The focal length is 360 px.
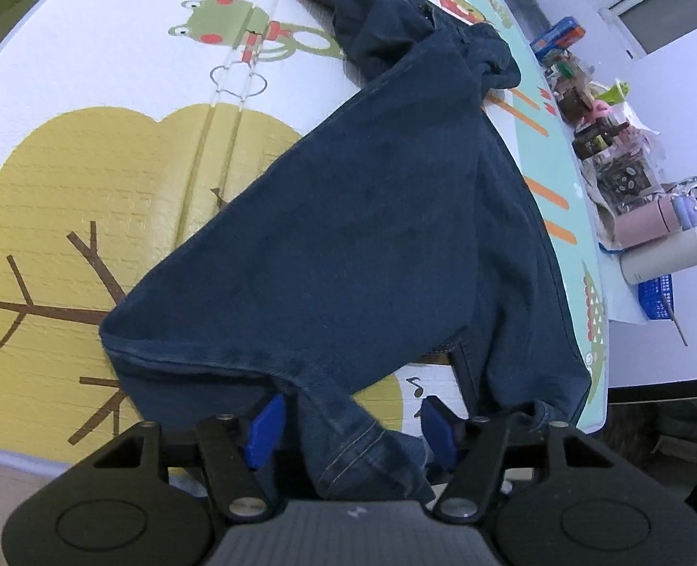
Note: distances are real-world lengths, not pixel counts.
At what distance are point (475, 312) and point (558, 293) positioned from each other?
0.173 m

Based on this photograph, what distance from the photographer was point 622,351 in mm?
1005

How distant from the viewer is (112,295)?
20.4cm

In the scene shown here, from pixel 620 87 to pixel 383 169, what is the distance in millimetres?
844

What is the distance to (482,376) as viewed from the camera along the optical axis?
325mm

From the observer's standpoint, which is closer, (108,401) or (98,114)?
(108,401)

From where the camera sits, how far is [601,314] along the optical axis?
18.98 inches

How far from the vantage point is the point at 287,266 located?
252mm

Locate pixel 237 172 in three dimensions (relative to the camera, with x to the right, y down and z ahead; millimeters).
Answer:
(-85, -86, 261)

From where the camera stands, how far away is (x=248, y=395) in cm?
20.7

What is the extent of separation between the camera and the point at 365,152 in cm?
28.7

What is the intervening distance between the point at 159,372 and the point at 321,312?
0.118 metres

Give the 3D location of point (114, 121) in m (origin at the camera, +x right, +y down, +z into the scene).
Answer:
(-0.186, -0.134, 0.225)

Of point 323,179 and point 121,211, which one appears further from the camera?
point 323,179

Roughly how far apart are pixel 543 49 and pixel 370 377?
906 millimetres

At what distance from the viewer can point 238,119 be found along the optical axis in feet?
0.891

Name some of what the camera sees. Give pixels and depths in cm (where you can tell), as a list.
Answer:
- blue basket (657, 296): 57.3 cm
- white flask (666, 258)
- cartoon play mat (89, 166): 21.0 cm
- leg hem (359, 450)
- pink cup (643, 225): 51.3 cm

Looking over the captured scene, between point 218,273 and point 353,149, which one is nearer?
point 218,273
